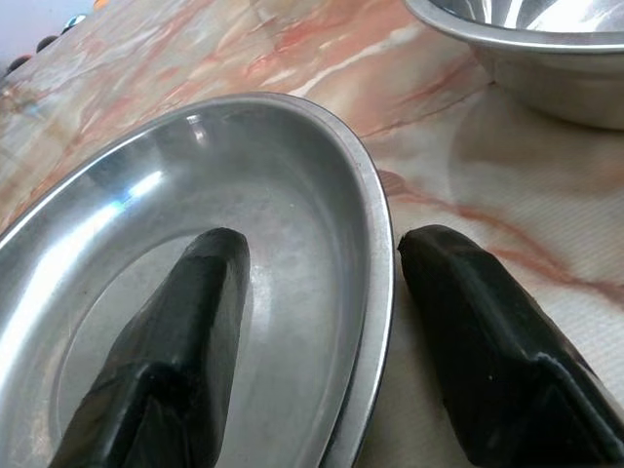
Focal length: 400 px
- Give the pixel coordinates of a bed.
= Not found
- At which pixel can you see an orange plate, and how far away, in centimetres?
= No orange plate in view
- Is the point at x=430, y=222 less than 20 cm out from the lens?
= Yep
- Do you have the shallow round steel plate in sight?
= Yep
